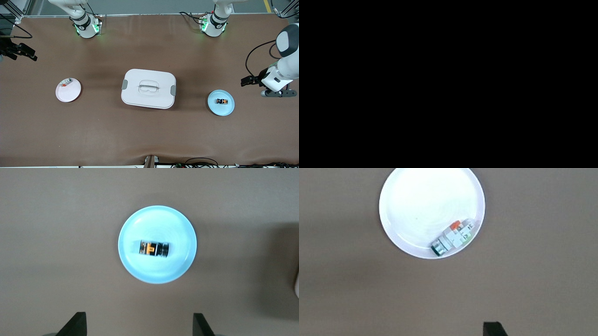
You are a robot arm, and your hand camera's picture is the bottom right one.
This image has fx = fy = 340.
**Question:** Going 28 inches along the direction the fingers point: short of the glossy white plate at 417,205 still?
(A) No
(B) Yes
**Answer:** (A)

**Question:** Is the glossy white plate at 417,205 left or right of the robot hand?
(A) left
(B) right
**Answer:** (B)

